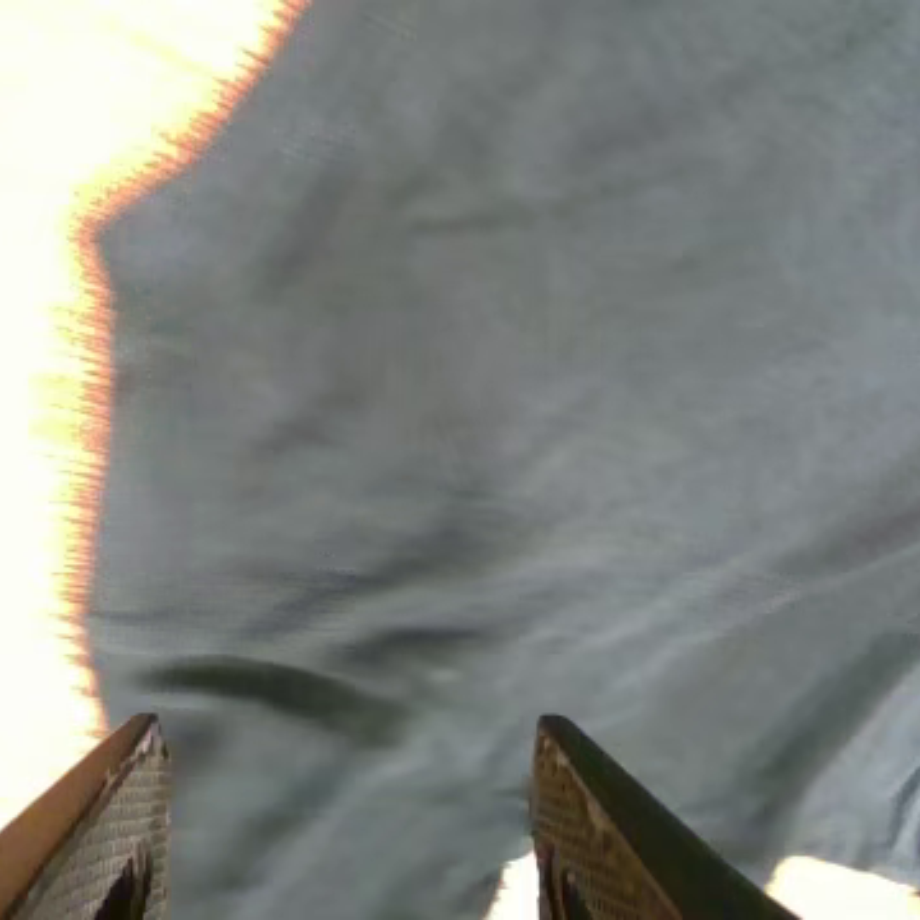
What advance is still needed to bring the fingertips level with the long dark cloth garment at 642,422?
The long dark cloth garment at 642,422 is 15.6 cm ahead.
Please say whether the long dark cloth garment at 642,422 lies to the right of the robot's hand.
yes
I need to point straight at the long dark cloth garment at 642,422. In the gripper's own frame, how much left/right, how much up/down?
In the tool frame, pointing the fingers straight at the long dark cloth garment at 642,422 calls for a shift of 8.5 cm to the right and 2.5 cm down.
